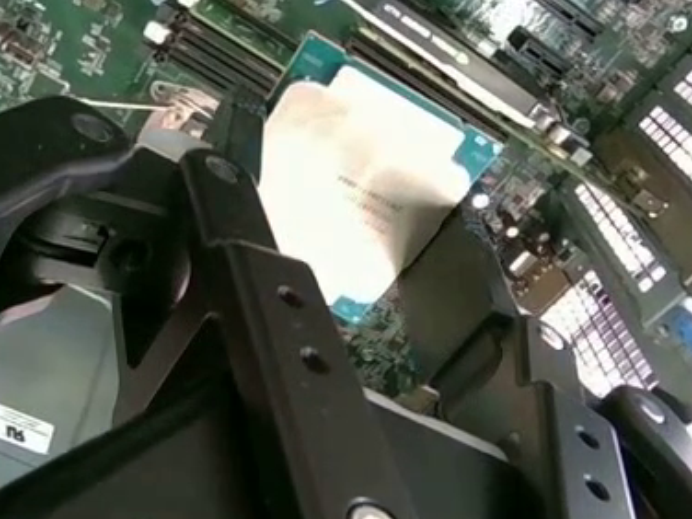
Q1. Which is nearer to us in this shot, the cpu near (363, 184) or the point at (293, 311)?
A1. The point at (293, 311).

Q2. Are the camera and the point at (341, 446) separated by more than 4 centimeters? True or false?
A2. True.

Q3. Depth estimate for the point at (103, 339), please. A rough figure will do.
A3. 37 centimeters.

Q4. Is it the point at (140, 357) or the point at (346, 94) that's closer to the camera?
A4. The point at (140, 357).

